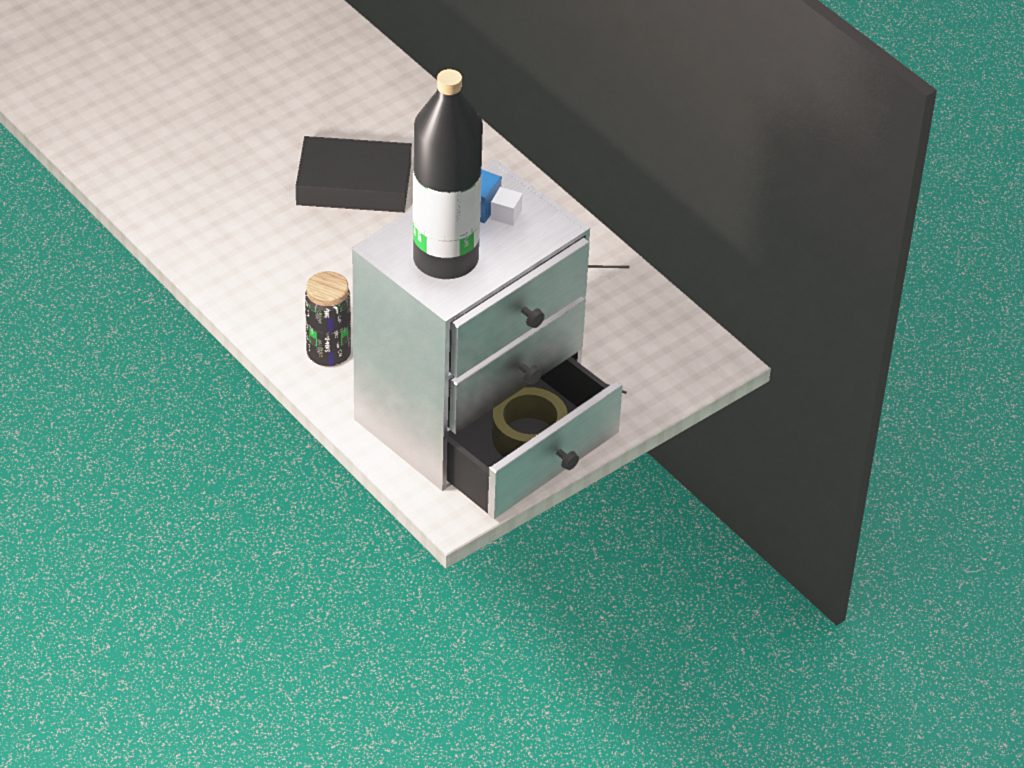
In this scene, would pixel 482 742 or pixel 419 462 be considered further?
pixel 482 742

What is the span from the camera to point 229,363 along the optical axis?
5.37 metres

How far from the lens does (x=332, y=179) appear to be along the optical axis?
4545 millimetres

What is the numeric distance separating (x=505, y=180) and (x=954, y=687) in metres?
1.32

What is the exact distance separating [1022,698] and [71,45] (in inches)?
73.05

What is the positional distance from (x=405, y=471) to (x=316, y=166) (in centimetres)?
60.1

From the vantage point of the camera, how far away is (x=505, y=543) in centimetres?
509.4

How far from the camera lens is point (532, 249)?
403.0 centimetres

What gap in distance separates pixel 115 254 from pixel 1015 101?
178.5 cm

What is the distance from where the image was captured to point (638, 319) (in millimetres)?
4415

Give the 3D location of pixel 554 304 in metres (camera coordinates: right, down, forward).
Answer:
(0.057, -0.107, 4.083)

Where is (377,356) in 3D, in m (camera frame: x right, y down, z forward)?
(-0.183, -0.037, 4.116)

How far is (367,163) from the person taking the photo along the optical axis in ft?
15.00

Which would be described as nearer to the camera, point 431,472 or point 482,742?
point 431,472

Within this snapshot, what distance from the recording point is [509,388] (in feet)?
13.52

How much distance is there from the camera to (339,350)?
169.48 inches

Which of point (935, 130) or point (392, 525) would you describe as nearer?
point (392, 525)
